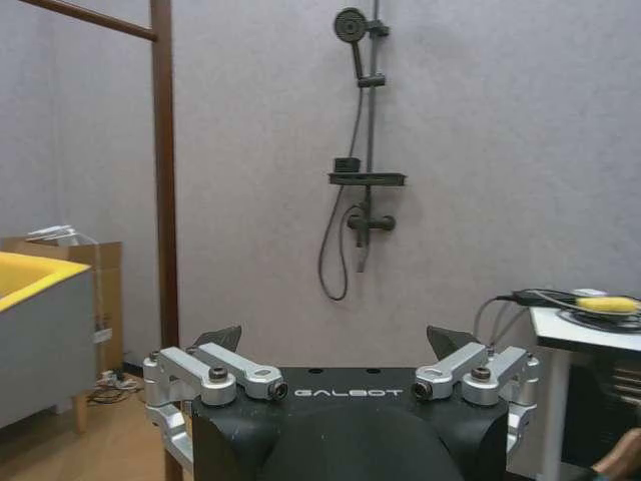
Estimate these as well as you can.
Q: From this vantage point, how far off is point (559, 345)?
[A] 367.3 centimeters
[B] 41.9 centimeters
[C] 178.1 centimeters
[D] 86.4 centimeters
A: D
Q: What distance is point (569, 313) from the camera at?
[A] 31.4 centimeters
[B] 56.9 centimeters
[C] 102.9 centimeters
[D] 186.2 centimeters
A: C
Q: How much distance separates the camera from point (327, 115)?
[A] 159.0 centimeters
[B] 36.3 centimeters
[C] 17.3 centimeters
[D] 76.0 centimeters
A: A
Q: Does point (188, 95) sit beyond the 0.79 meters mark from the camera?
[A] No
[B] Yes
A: B
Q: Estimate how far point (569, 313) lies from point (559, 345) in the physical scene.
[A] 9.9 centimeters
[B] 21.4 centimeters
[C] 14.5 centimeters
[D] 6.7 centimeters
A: B
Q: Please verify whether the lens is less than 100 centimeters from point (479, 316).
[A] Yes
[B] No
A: B
